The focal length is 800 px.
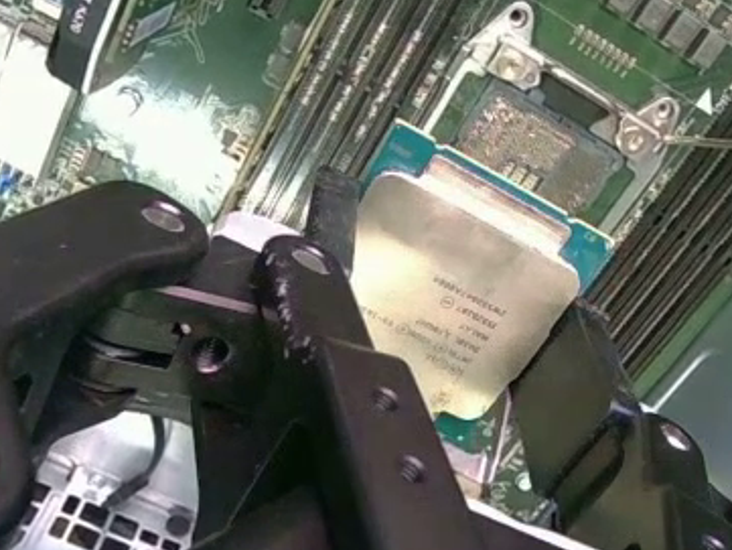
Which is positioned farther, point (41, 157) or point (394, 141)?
point (41, 157)

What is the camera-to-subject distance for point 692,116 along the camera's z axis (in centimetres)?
25.7

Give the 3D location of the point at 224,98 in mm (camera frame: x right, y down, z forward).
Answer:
(-45, -56, 261)

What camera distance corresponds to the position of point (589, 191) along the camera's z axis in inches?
10.49

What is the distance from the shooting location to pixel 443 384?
15.2 centimetres

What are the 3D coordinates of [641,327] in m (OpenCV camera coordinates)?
(0.100, 0.019, 0.288)

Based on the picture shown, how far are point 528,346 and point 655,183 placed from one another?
14.4cm

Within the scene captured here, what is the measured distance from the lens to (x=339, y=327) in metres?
0.10

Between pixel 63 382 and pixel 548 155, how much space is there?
0.20m

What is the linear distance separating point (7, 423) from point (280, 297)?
0.04 m

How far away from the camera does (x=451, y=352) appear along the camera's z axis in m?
0.15

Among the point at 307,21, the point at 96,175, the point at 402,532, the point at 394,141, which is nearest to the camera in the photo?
the point at 402,532

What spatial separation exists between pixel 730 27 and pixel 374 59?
11.0 centimetres

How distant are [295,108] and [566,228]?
140 mm

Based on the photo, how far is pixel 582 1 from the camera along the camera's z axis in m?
0.24

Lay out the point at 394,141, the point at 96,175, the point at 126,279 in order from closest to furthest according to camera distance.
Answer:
the point at 126,279 < the point at 394,141 < the point at 96,175

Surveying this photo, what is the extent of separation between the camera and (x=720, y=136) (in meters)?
0.26

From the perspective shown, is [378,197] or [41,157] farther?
[41,157]

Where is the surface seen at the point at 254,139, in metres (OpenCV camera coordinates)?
(-0.036, -0.044, 0.266)

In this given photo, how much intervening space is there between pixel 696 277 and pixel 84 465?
0.26 metres

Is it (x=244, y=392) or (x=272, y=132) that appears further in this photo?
(x=272, y=132)

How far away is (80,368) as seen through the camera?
0.319ft

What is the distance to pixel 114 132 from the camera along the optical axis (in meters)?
0.27
